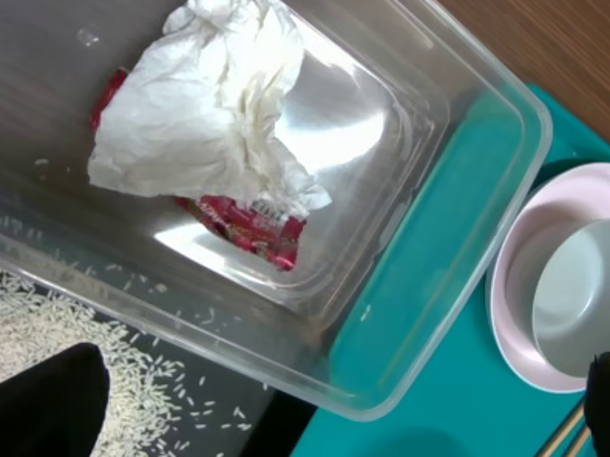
fingertip approach offset of the large pinkish-white plate near [599, 192] (inches):
11.3
the red sauce packet near [263, 230] offset from the fingertips along pointing direction (inches):
6.8
lateral move to align with the large pinkish-white plate near [599, 192] (inches):
7.8 to the right
forward distance from the fingertips along the tool axis to the bowl near [596, 298] (inches):
10.3
lateral correction for the red sauce packet near [263, 230] (inches):
1.9 to the left
the bowl near [596, 298] lateral side vs the fingertips:
right
